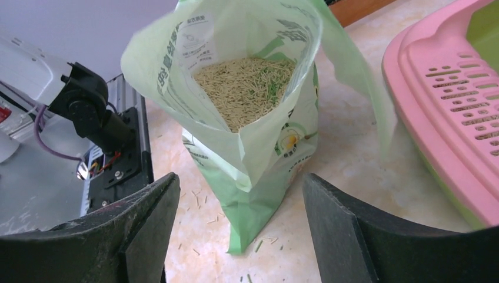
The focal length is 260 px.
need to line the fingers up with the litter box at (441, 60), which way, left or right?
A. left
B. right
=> B.
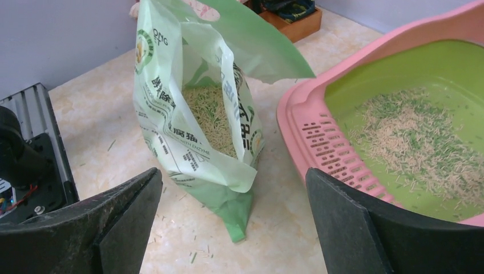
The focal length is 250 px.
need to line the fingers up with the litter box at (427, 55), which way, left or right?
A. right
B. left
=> A.
